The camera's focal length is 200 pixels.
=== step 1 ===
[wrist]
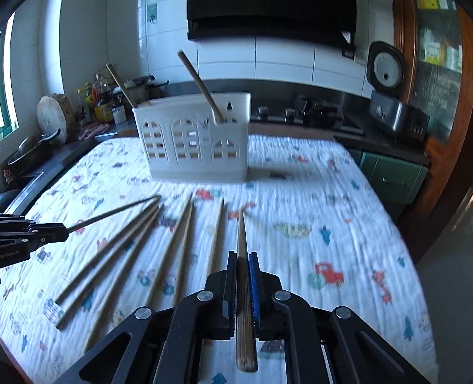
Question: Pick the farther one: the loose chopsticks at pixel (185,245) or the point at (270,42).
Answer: the point at (270,42)

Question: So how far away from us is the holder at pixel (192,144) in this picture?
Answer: roughly 306 millimetres

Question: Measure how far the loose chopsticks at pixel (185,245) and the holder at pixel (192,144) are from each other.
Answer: roughly 162 millimetres

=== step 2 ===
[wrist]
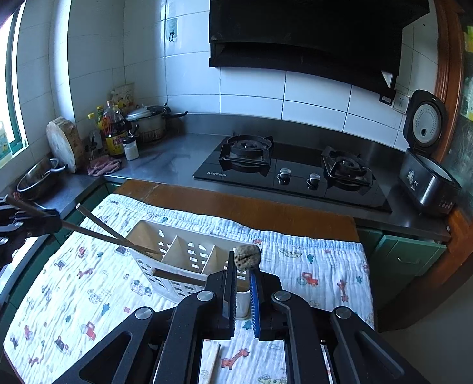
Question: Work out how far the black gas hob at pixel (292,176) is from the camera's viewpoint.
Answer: roughly 725 millimetres

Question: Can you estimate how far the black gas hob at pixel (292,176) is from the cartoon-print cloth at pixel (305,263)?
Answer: roughly 401 millimetres

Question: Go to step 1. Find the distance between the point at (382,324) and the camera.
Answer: roughly 133 millimetres

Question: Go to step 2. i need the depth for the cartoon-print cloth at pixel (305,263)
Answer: roughly 391 millimetres

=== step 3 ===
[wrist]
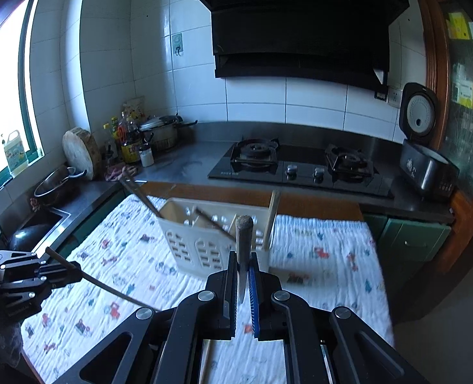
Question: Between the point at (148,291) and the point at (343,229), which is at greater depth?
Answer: the point at (343,229)

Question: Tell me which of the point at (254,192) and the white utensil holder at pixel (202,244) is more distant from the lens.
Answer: the point at (254,192)

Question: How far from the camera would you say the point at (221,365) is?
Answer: roughly 213 millimetres

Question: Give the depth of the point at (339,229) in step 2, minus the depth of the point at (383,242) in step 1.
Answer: 255 millimetres

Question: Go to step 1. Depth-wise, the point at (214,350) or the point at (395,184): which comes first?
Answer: the point at (214,350)

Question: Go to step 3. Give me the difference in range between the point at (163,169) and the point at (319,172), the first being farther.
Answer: roughly 167 millimetres

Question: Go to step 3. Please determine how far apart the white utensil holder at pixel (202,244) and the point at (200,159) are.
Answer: roughly 691 millimetres

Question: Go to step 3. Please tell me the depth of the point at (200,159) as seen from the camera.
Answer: roughly 937 millimetres

